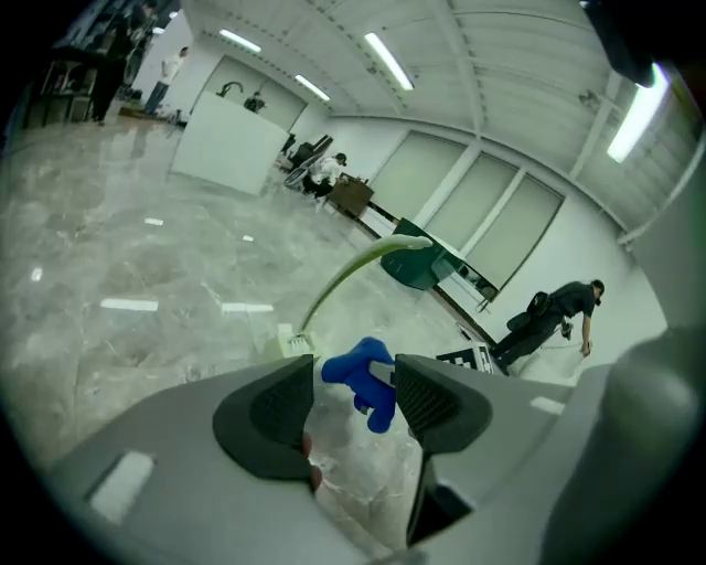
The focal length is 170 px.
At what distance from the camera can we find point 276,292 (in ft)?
1.76

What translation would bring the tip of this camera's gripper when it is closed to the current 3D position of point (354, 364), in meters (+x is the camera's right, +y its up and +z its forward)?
(-0.013, -0.102, 0.172)

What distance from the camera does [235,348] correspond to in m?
0.31

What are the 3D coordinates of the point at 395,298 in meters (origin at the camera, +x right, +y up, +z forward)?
(0.268, -0.138, 1.160)

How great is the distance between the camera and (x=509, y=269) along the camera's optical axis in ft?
6.51

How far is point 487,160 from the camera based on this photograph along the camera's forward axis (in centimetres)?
215.7

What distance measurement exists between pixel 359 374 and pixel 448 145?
409.6 cm

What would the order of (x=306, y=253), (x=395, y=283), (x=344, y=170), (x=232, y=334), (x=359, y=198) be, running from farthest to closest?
(x=344, y=170) > (x=359, y=198) > (x=395, y=283) > (x=306, y=253) > (x=232, y=334)

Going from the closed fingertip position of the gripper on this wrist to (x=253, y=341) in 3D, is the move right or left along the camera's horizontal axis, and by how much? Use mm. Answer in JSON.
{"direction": "left", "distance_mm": 263}

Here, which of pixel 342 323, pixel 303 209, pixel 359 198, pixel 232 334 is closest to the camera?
pixel 232 334

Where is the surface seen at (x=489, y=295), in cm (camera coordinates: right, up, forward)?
(189.9, -23.4, 204.1)

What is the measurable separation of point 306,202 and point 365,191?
5.068 feet

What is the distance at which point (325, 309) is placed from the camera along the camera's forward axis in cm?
62.7

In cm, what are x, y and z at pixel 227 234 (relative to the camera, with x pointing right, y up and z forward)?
(-55.8, 19.2, 60.0)

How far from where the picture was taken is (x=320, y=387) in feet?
1.19

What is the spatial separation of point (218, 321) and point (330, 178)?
120.05 inches

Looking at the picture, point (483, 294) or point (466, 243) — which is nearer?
point (483, 294)

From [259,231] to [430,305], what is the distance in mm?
1603

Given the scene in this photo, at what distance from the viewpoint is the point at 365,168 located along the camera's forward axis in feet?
11.98

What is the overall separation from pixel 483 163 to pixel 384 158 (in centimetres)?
212.6

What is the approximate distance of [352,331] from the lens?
610 millimetres

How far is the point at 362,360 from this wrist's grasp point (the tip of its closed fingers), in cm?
19.4

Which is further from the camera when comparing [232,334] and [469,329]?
[469,329]

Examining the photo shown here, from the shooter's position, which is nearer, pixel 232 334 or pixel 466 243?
pixel 232 334

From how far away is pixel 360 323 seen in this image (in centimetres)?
67.9

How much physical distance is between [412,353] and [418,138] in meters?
4.29

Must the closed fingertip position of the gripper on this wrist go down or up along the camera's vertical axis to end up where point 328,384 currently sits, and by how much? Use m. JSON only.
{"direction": "down", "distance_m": 0.217}
